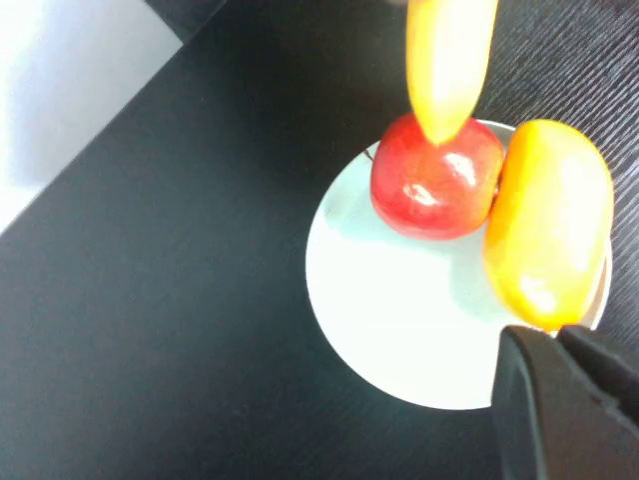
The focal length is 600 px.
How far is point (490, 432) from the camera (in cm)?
38.3
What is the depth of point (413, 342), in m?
0.403
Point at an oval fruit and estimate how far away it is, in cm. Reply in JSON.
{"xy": [549, 220], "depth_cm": 34.9}
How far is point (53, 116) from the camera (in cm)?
53.0
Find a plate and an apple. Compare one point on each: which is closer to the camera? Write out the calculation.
Plate: pixel (400, 330), depth ≈ 40.6 cm
Apple: pixel (435, 181), depth ≈ 35.9 cm
Compare the depths: 35.9 < 40.6
Closer: apple
